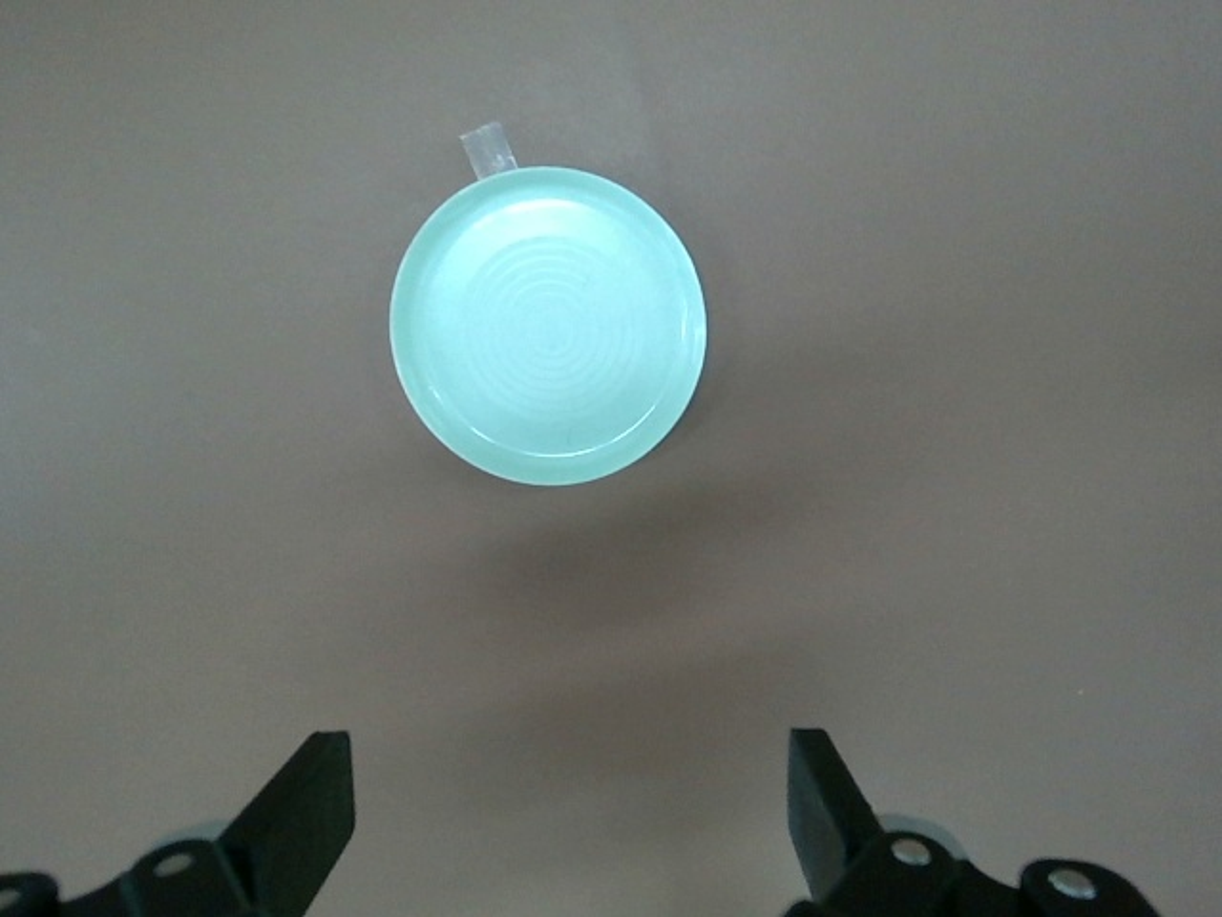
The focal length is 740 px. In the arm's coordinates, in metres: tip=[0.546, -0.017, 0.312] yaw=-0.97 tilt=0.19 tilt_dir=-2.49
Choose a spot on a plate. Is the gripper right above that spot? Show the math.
Plate: pixel (548, 300)
Spot straight below the gripper: (594, 434)
Offset right in the image ≈ -0.025 m
Offset up in the image ≈ 0.080 m
Image right, in the arm's axes = (cos(yaw), sin(yaw)) = (cos(-0.97), sin(-0.97)) = (0.565, -0.825)
Image up, in the arm's axes = (-sin(yaw), cos(yaw)) = (0.825, 0.565)
Move = offset right * image right + offset up * image up = -0.025 * (0.565, -0.825) + 0.080 * (0.825, 0.565) = (0.052, 0.066) m
Goal = tip + move = (0.546, -0.017) + (0.052, 0.066) = (0.598, 0.049) m
Length of the move = sqrt(0.052^2 + 0.066^2) = 0.084 m
Lined up (within 0.02 m)? 0.084 >= 0.02, so no
